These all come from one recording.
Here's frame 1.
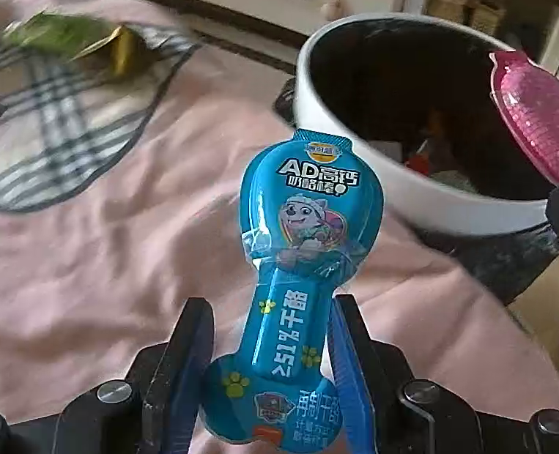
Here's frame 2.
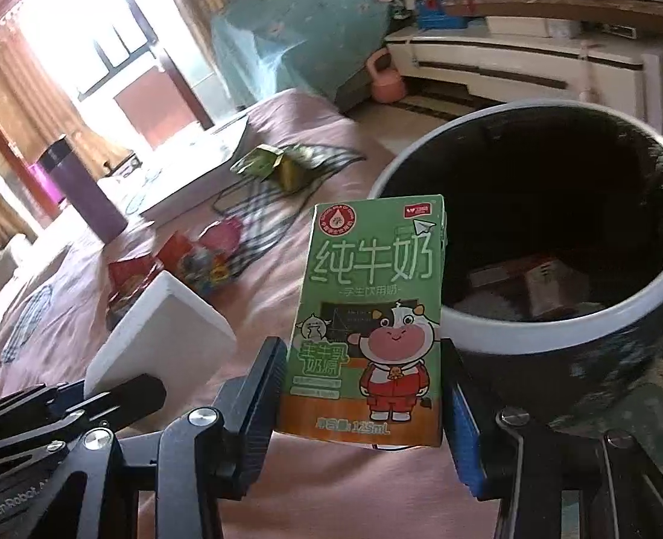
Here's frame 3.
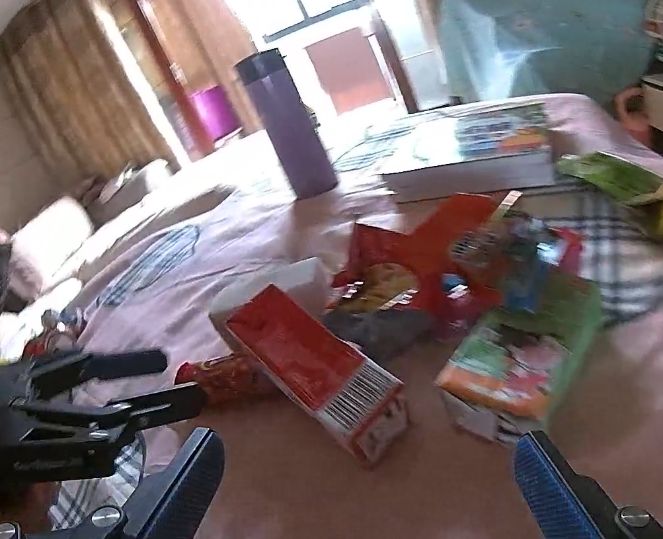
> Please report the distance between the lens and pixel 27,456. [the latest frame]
0.12 m
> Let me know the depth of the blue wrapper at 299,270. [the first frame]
0.12 m
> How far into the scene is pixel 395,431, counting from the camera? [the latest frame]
0.17 m
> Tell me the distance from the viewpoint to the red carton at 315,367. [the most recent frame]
0.16 m
